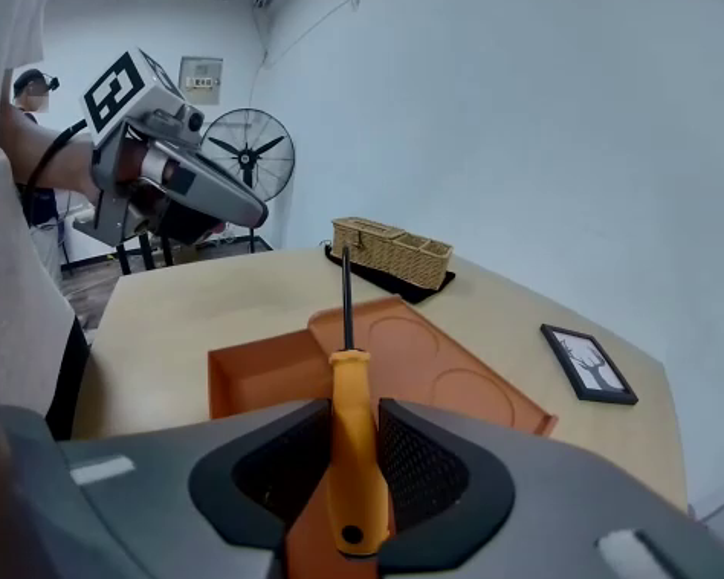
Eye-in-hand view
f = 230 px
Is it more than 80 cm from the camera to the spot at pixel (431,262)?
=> No.
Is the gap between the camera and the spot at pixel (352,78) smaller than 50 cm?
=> No.
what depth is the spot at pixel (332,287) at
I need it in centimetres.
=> Approximately 49.4 cm.
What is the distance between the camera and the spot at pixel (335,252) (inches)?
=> It's roughly 24.4 in from the lens.
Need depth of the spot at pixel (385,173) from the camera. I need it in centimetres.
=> Approximately 101.1 cm.
